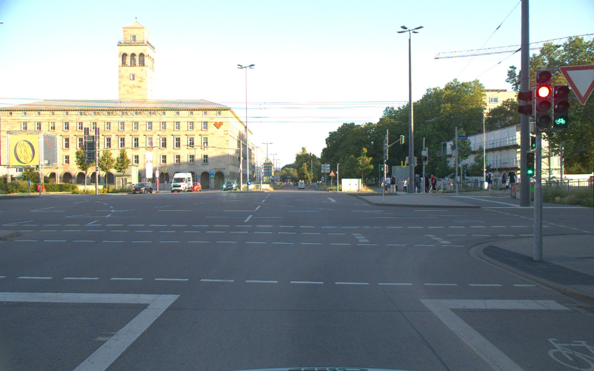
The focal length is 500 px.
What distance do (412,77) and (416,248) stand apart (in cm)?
3700

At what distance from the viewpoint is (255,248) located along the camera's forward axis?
11.2 metres

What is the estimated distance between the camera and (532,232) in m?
14.7

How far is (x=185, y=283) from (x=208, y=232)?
687cm

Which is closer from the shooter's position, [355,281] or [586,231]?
[355,281]

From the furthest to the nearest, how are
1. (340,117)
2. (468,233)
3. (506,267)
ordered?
(340,117)
(468,233)
(506,267)

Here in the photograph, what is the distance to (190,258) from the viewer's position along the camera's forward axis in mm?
9646

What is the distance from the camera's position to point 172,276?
793cm

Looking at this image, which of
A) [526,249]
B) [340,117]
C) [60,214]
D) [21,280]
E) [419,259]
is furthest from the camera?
[340,117]

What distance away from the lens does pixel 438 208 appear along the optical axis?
2362 cm

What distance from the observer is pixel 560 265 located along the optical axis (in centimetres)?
924

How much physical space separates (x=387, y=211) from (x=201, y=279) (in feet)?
49.7

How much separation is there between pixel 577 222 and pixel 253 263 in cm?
1314

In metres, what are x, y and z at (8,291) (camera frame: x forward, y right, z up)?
(6.88, -4.03, -1.43)

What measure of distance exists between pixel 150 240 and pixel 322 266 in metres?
5.28

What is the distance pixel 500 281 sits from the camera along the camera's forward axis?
7.96m

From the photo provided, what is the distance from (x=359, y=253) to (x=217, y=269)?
3.45 m

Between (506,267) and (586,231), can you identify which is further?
(586,231)

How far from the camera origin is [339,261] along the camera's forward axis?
9691 millimetres

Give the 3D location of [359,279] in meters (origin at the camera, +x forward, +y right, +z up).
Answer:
(7.96, 0.92, -1.47)

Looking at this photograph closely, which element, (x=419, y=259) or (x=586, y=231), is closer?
(x=419, y=259)

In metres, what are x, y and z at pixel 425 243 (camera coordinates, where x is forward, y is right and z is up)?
(12.48, 3.09, -1.45)

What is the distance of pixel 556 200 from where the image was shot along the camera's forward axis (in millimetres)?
27734
